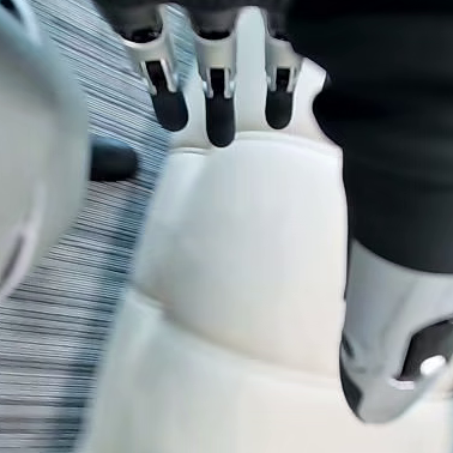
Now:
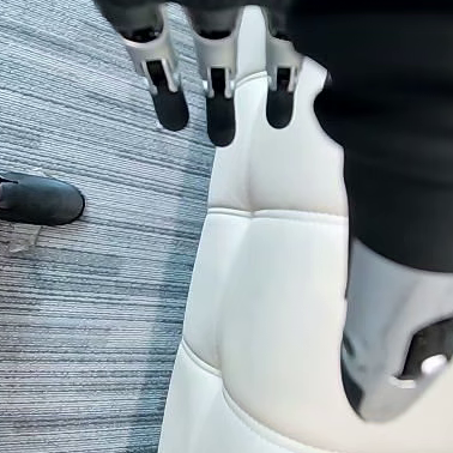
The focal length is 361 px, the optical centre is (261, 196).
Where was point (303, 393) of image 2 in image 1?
[244, 305]
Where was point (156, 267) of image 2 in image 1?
[110, 213]
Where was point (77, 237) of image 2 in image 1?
hidden
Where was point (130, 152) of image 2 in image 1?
[94, 89]
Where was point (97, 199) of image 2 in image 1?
hidden
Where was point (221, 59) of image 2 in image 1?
on the gripper
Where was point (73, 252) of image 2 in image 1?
hidden
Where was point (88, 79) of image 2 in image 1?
[57, 5]
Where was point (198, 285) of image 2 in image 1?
[151, 224]
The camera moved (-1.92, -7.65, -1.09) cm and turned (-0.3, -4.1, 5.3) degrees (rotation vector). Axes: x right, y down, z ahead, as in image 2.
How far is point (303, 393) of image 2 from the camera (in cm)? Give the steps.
Match in image 1: (244, 305)
Lens distortion: small
With the camera's turn undone = (244, 305) rotated by (0.3, 4.1, -5.3) degrees = (280, 303)
Parallax in y = 303 - 393 = -90 px
Pixels from centre = 303 - 196 = 107 px
Depth = (focal length * move down - pixels from centre * move ahead) / parallax = (361 * (-7.65) - 107 * (-1.09)) / (-90) = (-2761.65 - (-116.63)) / (-90) = -2645.02 / (-90) = 29.4 cm
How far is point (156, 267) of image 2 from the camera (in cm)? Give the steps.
Match in image 1: (110, 213)
Lens distortion: small
With the camera's turn undone = (110, 213) rotated by (0.3, 4.1, -5.3) degrees = (142, 223)
Parallax in y = 223 - 267 = -44 px
Pixels from centre = 223 - 196 = 27 px
Depth = (focal length * move down - pixels from centre * move ahead) / parallax = (361 * (-7.65) - 27 * (-1.09)) / (-44) = (-2761.65 - (-29.43)) / (-44) = -2732.22 / (-44) = 62.1 cm
